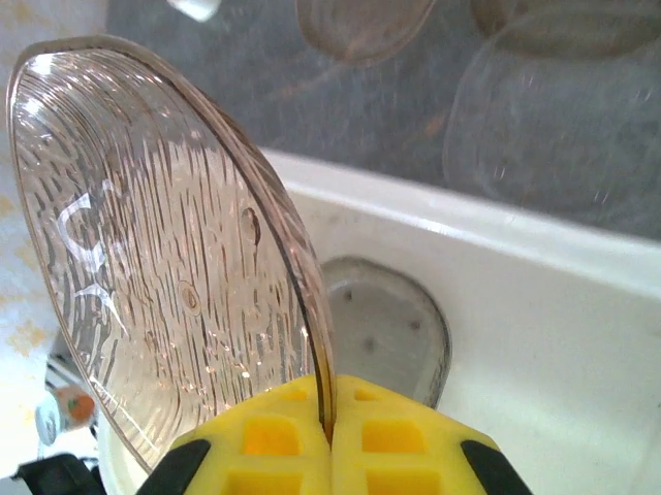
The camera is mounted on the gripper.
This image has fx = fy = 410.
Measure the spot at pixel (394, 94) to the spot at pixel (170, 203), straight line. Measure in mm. My estimate is 255mm.
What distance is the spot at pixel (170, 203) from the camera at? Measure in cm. Maybe 14.1cm.
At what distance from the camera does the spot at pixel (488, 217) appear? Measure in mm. 299mm from the camera.
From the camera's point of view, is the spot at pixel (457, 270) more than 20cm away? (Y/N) Y.
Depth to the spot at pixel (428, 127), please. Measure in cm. The camera is 32.6cm from the spot at pixel (428, 127).
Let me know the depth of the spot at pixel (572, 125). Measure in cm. I'd estimate 27.0cm.
